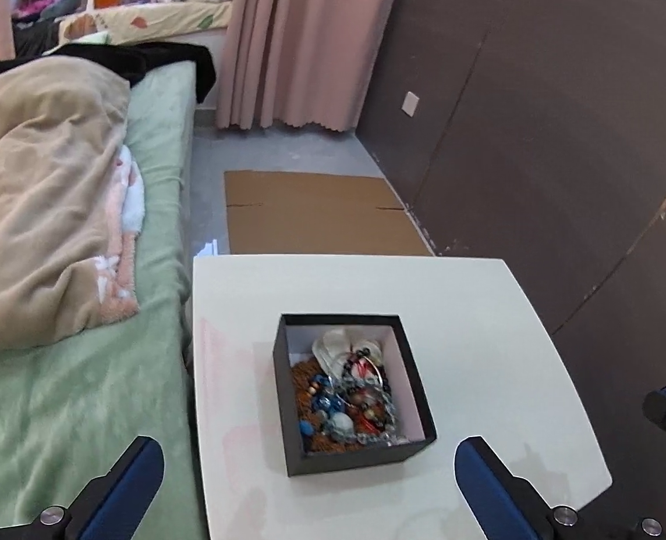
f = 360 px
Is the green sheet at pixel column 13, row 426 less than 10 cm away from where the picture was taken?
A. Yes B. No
B
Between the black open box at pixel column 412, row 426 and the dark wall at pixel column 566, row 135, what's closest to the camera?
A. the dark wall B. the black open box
B
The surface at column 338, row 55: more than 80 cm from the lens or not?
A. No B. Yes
B
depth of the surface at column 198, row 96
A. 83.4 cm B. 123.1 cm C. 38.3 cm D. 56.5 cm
B
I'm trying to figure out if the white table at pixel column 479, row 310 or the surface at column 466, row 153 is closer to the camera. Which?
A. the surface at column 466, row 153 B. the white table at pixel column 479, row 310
B
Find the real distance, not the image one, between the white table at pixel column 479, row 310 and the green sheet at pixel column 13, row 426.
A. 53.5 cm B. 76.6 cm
A
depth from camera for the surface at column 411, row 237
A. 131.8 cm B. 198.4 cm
A
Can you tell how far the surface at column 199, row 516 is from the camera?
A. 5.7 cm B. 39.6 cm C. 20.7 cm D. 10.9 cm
C
